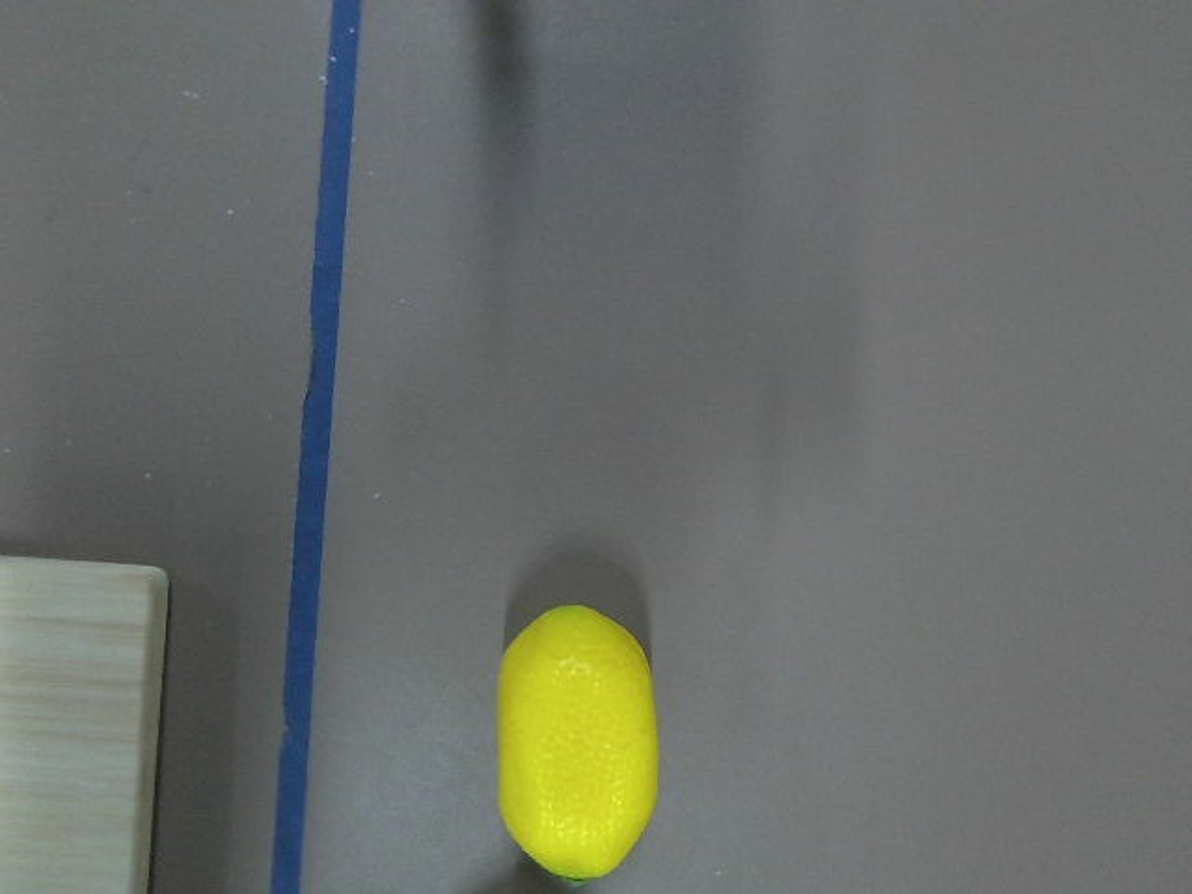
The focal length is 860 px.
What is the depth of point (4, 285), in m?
0.29
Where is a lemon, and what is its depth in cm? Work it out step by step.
Location: (578, 727)
Edge pixels: (498, 742), (656, 742)
Span in pixels = 656 - 498 = 158 px
Actual span ≈ 4.9 cm
Distance = focal length * actual span / span in pixels = 860 * 4.9 / 158 = 26.7 cm
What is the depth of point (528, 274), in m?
0.30
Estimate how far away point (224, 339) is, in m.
0.29
